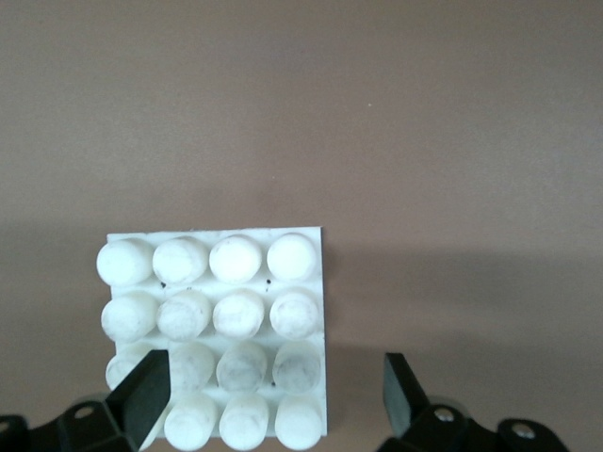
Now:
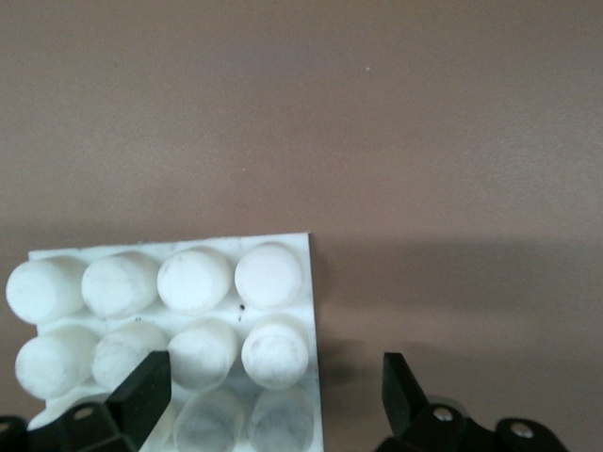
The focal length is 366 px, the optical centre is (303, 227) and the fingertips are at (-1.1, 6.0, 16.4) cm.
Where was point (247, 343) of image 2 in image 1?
[275, 306]
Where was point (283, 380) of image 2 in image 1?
[300, 334]
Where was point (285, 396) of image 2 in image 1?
[301, 346]
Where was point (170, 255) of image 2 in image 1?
[218, 240]
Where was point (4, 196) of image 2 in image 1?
[89, 191]
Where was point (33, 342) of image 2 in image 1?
[114, 301]
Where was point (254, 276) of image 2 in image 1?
[281, 257]
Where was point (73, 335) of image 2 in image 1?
[142, 298]
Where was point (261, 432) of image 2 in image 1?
[282, 371]
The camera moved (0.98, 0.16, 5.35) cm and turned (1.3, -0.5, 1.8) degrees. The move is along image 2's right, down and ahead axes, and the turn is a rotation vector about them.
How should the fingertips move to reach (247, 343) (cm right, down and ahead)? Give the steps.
Match in image 1: (275, 306)
Lens distortion: small
With the camera's turn undone = (275, 306) rotated by (-1.3, 0.5, -1.8) degrees = (281, 315)
Disparity in x = 281 - 247 = 34 px
Pixels from centre = 281 - 303 = -22 px
Depth = (focal length * move right - pixels from centre * move ahead) / disparity = (366 * 0.98 - (-22) * 5.35) / 34 = (358.68 - (-117.7)) / 34 = 476.38 / 34 = 14.0 cm
Right of the camera = (x - centre x) * depth / focal length = (247 - 303) * 14.0 / 366 = -2.1 cm
Down from the camera = (y - centre y) * depth / focal length = (343 - 227) * 14.0 / 366 = 4.4 cm
Offset = (right, down, depth) - fingertips = (-2.1, 4.4, 14.0) - (-1.1, 6.0, 16.4) = (-1.0, -1.6, -2.4) cm
Would closing now pinch that exact spot? maybe
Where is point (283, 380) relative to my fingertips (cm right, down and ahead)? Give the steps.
Match in image 1: (300, 334)
Lens distortion: small
With the camera's turn undone = (300, 334) rotated by (-1.3, 0.5, -1.8) degrees = (307, 343)
Disparity in y = 343 - 380 = -37 px
Pixels from centre = 343 - 227 = 116 px
Depth = (focal length * move down - pixels from centre * move ahead) / disparity = (366 * 0.16 - 116 * 5.35) / (-37) = (58.56 - 620.6) / (-37) = -562.04 / (-37) = 15.2 cm
Right of the camera = (x - centre x) * depth / focal length = (283 - 303) * 15.2 / 366 = -0.8 cm
Down from the camera = (y - centre y) * depth / focal length = (380 - 227) * 15.2 / 366 = 6.4 cm
Offset = (right, down, depth) - fingertips = (-0.8, 6.4, 15.2) - (-1.1, 6.0, 16.4) = (0.3, 0.4, -1.2) cm
Would closing now pinch that exact spot? yes
